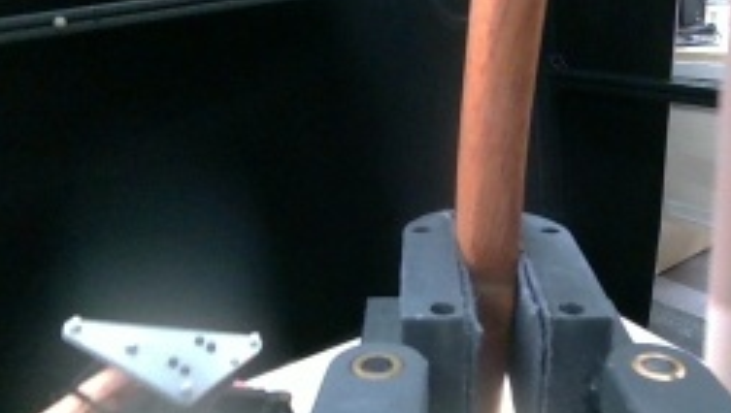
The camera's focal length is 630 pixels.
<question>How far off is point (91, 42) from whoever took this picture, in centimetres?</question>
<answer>119.1</answer>
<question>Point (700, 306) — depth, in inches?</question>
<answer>67.6</answer>
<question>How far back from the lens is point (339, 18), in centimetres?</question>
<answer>137.6</answer>
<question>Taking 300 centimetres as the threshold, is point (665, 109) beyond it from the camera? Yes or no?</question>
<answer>No</answer>
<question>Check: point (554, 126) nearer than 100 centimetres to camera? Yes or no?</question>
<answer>No</answer>
